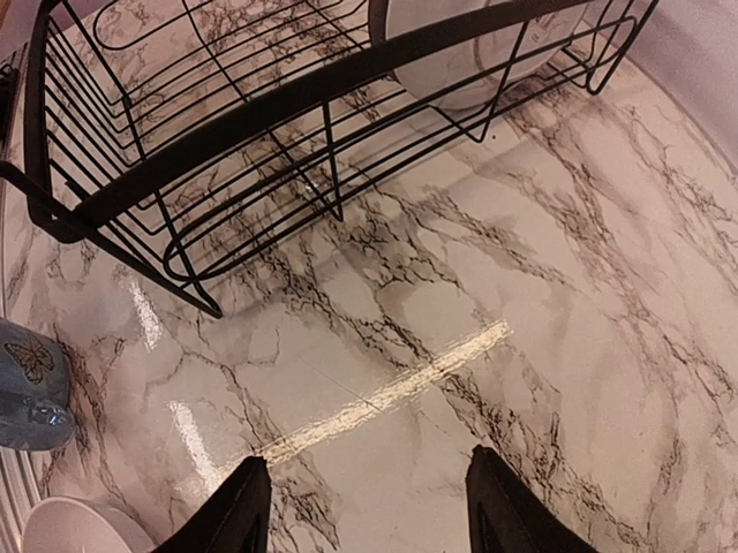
- how far left right up down to get on the white bowl at pixel (65, 524)
- 19.7 cm left; 13.8 cm down
- From the jaws, how far left or right is the grey butterfly mug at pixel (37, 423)?
- 18.8 cm left
- I'm aiming for the plate at pixel (393, 17): left or right from here?
- right
- how far left right up down to get on the rack at pixel (186, 160)
- 6.0 cm left; 6.8 cm up
